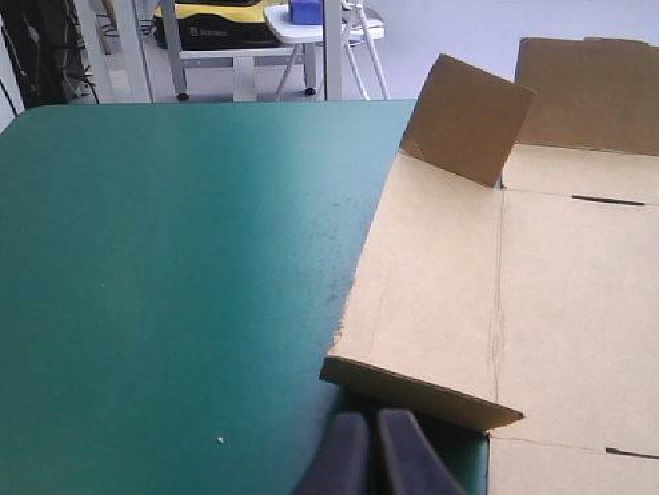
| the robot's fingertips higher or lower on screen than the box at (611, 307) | lower |
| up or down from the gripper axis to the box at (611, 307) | down |
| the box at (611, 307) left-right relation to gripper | right |
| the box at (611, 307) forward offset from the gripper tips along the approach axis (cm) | 31.5 |
